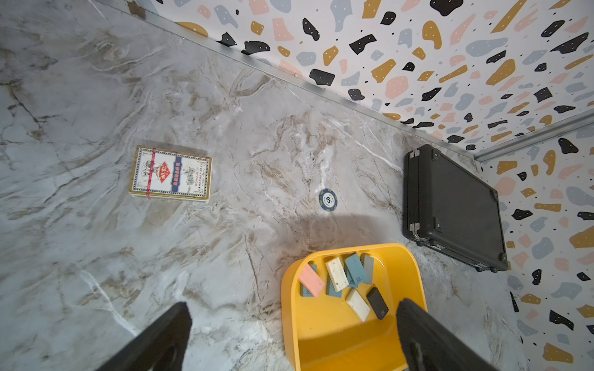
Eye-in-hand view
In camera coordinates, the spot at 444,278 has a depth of 482 mm.
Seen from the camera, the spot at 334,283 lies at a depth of 329 mm.
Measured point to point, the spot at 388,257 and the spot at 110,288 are 405 mm apart.
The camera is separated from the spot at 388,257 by 382 mm.
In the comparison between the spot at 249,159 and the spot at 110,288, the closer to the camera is the spot at 110,288.
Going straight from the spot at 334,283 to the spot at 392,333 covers 158 mm.
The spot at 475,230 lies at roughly 472 mm from the camera.
